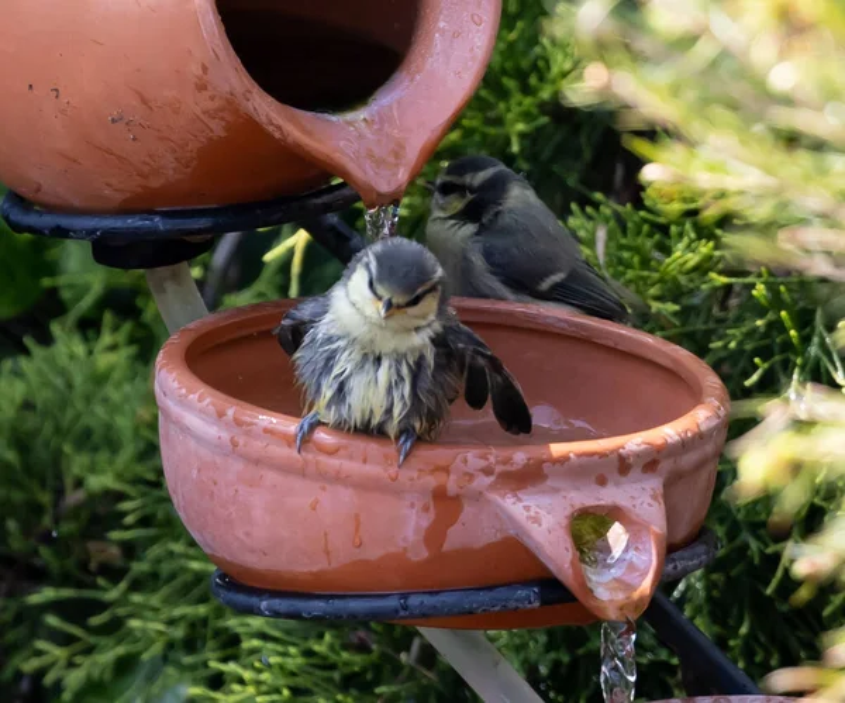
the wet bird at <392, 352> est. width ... 10.4 cm
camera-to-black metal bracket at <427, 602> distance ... 64.9 cm
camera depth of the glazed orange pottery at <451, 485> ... 63.9 cm
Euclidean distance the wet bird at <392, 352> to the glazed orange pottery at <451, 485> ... 11.4 cm
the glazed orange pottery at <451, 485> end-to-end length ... 19.6 cm
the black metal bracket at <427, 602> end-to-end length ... 17.6 cm
